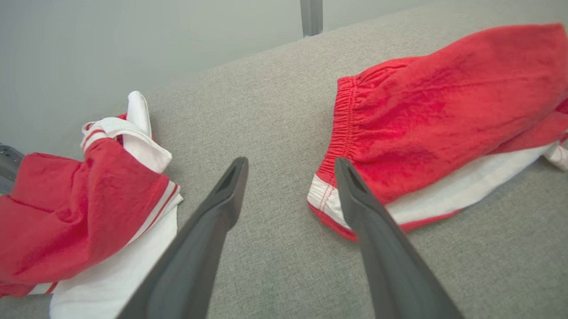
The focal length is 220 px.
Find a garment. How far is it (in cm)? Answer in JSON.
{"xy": [452, 113], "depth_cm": 13.2}
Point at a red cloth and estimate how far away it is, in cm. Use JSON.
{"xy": [77, 206], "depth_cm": 16.9}
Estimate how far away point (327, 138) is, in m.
0.230
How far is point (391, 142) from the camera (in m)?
0.145
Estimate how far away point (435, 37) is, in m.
0.332
